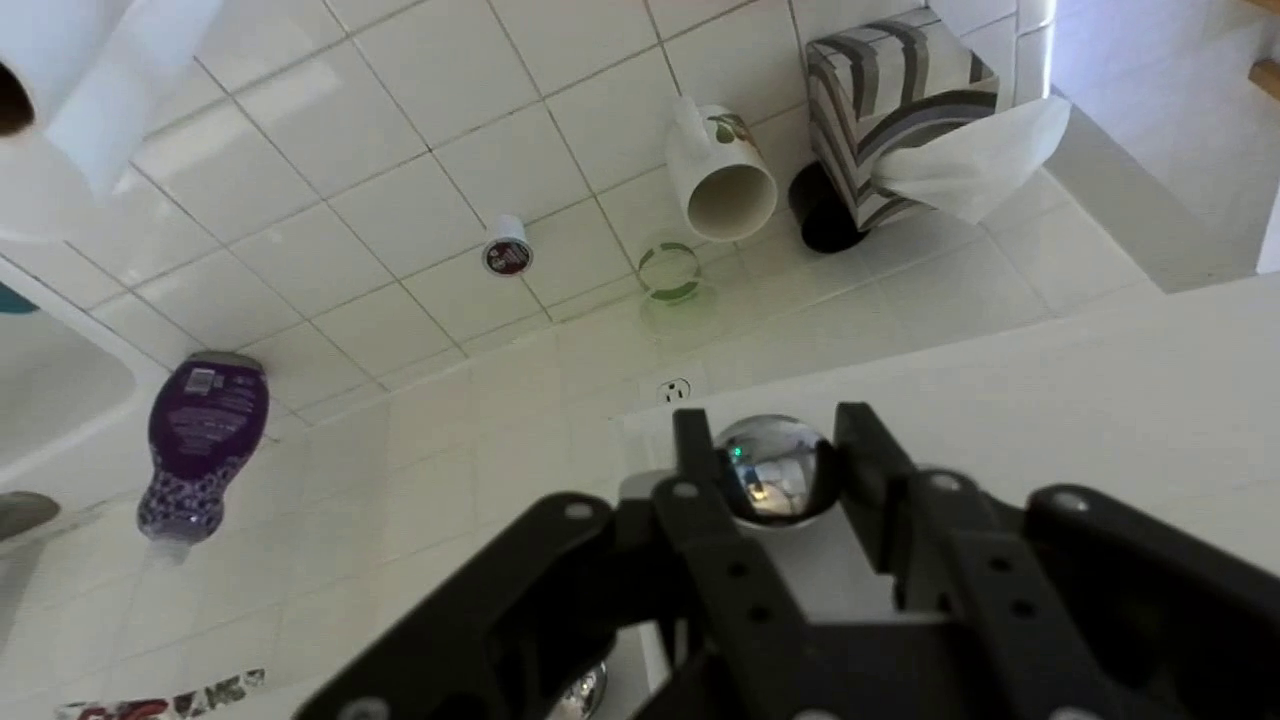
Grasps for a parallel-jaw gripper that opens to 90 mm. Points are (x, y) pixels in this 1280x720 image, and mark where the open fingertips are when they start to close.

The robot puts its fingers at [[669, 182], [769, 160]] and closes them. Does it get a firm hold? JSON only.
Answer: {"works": true}

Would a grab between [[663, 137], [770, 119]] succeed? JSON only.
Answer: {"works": false, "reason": "slips"}

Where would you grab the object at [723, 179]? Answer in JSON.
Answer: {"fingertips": [[671, 193], [766, 151]]}

